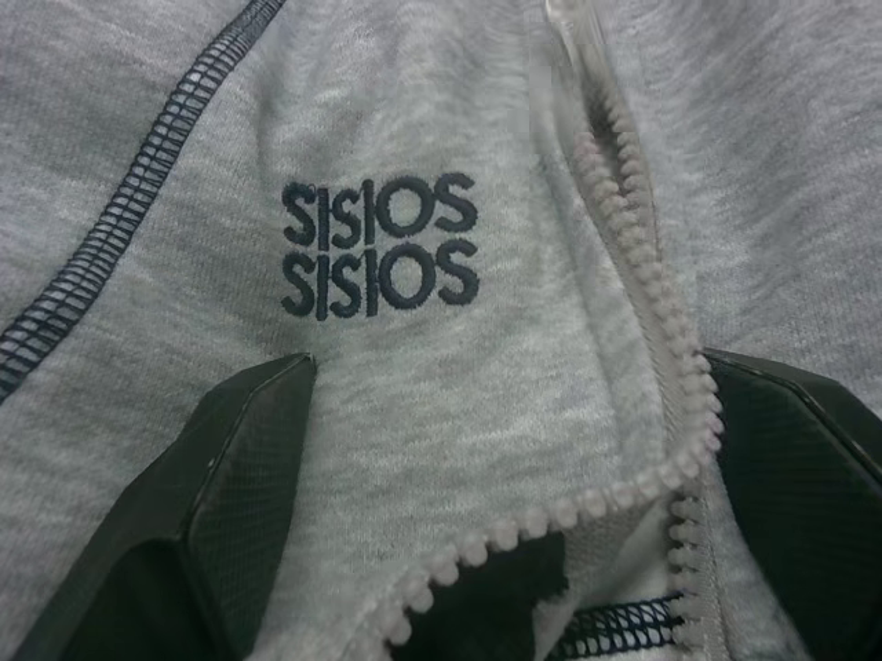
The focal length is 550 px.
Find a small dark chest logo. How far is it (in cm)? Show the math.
Position in the image: (345, 282)
Edges: (288, 252), (471, 242)
Size in the image = √((471 - 288)² + (252 - 242)²) = 183 px
Physical size ≈ 3.4 cm
Depth = focal length × physical size / size in the image = 550 × 3.4 / 183 = 10.2 cm
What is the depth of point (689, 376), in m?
0.083
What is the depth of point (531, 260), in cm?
10.0
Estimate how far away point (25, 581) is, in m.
0.068
